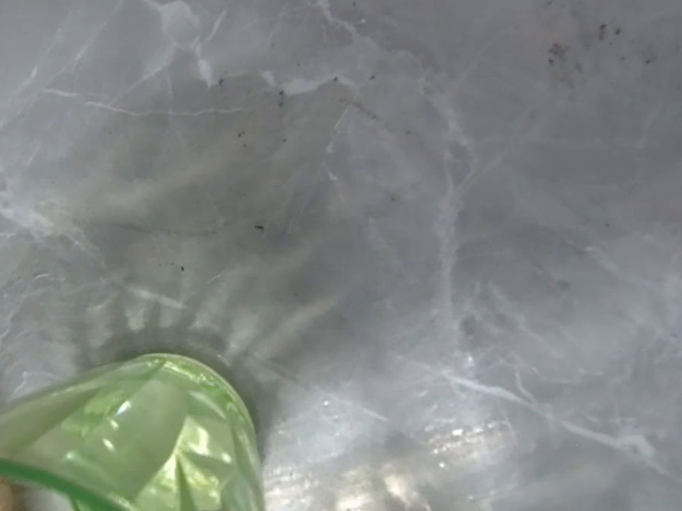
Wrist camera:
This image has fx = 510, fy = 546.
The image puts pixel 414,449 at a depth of 16.3 cm.
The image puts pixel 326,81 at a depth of 15.2 cm.
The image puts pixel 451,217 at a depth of 15.9 cm.
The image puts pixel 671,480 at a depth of 17.0 cm.
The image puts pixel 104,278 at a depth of 15.0 cm.
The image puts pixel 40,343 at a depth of 15.0 cm.
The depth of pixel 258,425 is 15.8 cm.
